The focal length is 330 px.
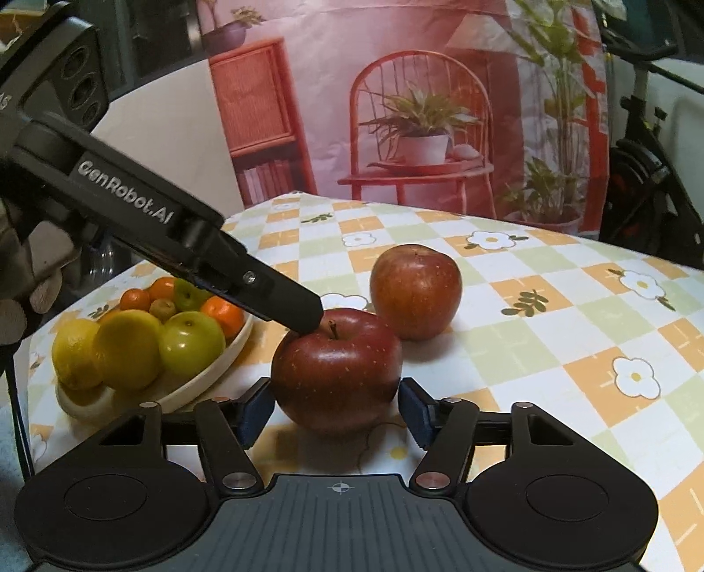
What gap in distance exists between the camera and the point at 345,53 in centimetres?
65.4

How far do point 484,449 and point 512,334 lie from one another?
4.15 inches

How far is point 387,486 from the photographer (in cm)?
5.7

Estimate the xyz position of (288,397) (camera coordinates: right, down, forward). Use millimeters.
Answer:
(-19, 34, 123)

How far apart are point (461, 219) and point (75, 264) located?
4.314 ft

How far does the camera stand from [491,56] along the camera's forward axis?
0.64m

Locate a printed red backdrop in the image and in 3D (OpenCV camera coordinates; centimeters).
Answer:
[418, 110], at (21.6, -52.8, 74.5)

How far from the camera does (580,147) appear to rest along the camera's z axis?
762 millimetres

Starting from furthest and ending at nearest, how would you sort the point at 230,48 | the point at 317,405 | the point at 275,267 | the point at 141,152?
1. the point at 141,152
2. the point at 230,48
3. the point at 275,267
4. the point at 317,405

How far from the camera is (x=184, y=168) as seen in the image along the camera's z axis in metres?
1.06

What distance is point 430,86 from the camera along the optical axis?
706 mm

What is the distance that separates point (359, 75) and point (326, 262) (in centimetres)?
65.1

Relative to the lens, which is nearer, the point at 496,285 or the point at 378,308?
the point at 378,308

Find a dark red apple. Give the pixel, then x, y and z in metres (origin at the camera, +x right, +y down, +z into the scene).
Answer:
(337, 374), at (0.000, 0.024, 0.118)

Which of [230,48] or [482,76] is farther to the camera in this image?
[482,76]

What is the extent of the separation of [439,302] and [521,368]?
2.71 inches

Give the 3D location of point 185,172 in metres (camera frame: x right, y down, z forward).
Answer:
(-0.577, -0.513, 1.074)

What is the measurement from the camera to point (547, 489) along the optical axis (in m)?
0.05

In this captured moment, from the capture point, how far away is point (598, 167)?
2.582ft

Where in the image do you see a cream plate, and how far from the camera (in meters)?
(207, 374), 0.190 meters
